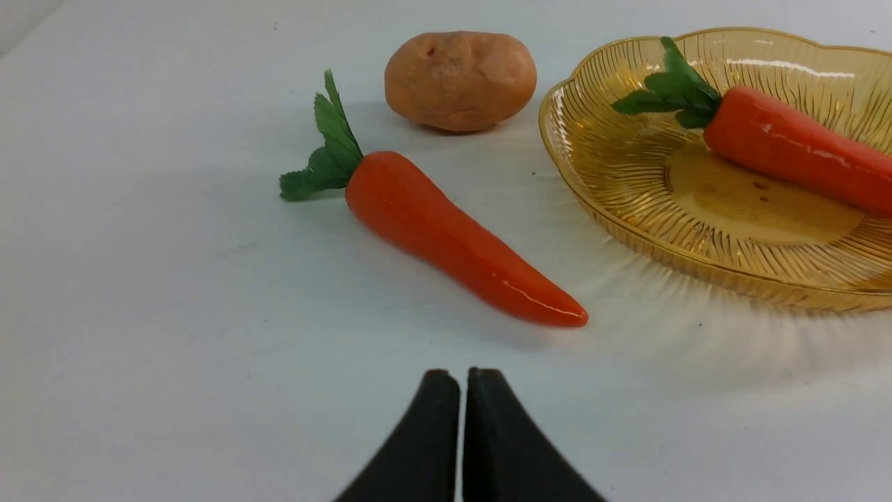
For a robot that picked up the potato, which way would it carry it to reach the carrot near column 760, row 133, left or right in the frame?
right

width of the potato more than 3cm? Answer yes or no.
Yes

